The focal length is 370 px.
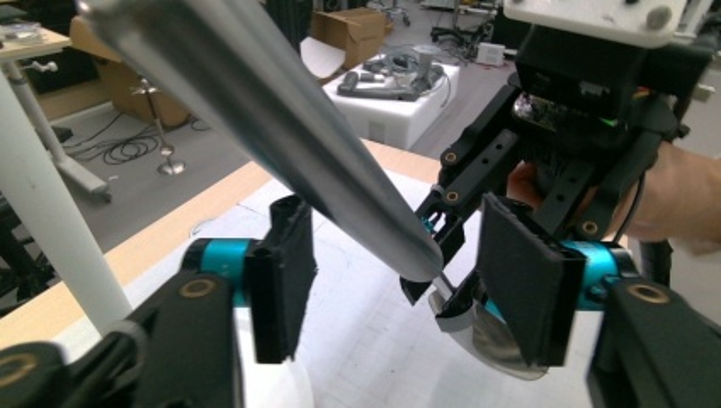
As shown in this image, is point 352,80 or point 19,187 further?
point 352,80

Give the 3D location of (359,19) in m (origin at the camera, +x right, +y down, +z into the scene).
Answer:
(-0.008, -1.315, 2.620)

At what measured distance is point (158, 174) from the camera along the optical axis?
1725 mm

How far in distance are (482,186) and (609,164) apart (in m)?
0.054

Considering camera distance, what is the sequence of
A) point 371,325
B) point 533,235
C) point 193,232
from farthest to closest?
point 193,232 → point 371,325 → point 533,235

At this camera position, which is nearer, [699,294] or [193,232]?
[193,232]

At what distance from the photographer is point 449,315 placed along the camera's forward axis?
150 mm

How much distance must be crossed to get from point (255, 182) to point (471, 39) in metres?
3.464

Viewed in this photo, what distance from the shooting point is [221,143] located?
6.423 feet

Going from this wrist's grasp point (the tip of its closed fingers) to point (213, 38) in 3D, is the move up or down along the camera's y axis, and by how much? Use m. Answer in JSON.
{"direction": "up", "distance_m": 0.032}

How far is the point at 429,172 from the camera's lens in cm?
62.7

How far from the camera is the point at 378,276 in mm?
436

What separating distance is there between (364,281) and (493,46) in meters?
3.205

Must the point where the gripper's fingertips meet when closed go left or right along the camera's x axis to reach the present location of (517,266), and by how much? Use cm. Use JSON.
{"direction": "right", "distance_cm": 2.6}

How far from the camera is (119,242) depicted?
1.367m

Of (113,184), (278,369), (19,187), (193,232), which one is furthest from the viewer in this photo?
(113,184)

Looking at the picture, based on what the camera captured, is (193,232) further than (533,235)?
Yes

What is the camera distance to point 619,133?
15.2 cm

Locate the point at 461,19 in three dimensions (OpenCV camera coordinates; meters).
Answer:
(1.144, -2.093, 4.161)

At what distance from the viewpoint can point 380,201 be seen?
0.302ft

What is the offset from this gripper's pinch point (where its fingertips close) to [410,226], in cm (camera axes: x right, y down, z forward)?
(0.7, 0.0, 1.3)

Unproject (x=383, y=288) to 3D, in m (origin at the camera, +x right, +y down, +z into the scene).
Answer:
(0.026, 0.096, 0.423)

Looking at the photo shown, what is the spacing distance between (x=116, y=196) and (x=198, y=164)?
0.376 metres

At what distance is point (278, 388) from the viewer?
0.318 metres

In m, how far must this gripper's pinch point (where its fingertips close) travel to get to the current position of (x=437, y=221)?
0.073

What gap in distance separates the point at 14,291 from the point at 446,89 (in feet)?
7.003

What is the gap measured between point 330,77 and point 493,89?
1225mm
